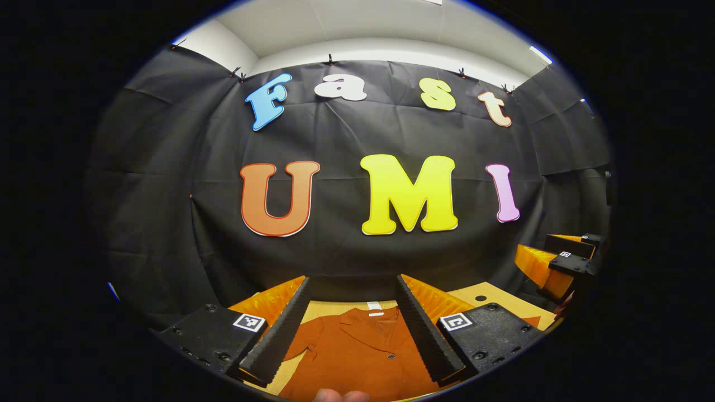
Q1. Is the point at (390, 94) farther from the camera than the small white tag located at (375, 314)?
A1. yes

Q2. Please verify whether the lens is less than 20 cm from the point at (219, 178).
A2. no

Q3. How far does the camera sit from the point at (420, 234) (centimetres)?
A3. 57.4 cm or so.

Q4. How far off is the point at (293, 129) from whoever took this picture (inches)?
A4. It's 24.4 in away.

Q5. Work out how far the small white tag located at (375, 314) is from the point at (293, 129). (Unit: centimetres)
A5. approx 85.0 cm

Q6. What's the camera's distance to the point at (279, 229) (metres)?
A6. Around 0.580 m.

